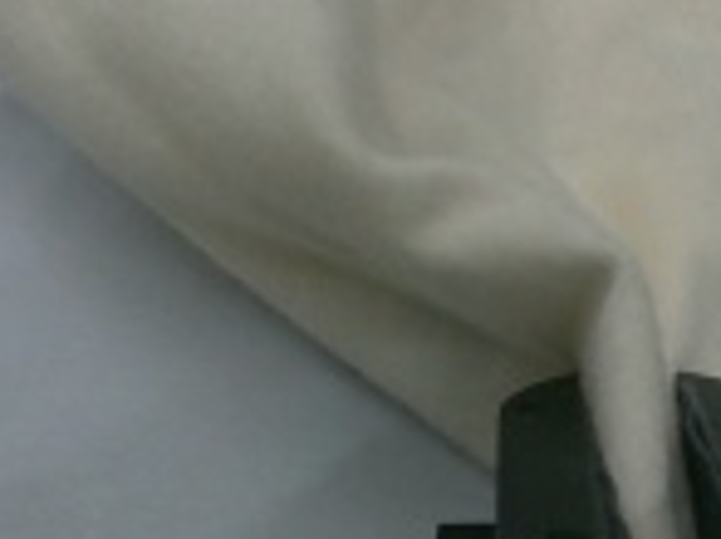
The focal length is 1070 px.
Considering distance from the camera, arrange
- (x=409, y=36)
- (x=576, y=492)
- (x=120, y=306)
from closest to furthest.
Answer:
(x=576, y=492) → (x=409, y=36) → (x=120, y=306)

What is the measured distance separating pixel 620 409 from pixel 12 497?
64 mm

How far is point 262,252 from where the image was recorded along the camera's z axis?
102 millimetres

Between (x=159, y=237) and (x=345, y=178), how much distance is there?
0.147ft

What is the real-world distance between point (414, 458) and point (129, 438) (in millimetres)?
35

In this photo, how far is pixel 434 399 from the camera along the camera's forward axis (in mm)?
94

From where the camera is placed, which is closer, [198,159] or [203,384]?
[198,159]

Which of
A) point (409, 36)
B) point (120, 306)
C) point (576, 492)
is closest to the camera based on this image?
point (576, 492)

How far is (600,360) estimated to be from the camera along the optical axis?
88 mm

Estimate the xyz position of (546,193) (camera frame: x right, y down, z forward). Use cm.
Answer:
(1.6, -0.7, 9.2)

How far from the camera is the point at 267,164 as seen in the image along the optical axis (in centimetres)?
9.3

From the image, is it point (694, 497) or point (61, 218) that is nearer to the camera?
point (694, 497)

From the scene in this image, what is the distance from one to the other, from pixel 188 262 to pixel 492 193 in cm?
4.7

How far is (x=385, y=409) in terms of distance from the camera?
0.323 ft

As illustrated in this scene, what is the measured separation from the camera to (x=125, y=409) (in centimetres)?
11.8

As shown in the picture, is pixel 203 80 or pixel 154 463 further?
pixel 154 463

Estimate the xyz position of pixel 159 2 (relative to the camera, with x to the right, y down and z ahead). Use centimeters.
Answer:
(-1.6, -2.2, 9.6)

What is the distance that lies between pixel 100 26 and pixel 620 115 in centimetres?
5.0

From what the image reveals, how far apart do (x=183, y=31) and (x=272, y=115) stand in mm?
11

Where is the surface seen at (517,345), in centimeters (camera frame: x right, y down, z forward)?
(1.4, 0.7, 9.3)

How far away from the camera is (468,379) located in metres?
0.094

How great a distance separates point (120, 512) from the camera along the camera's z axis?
0.367 ft

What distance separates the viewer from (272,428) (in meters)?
0.116
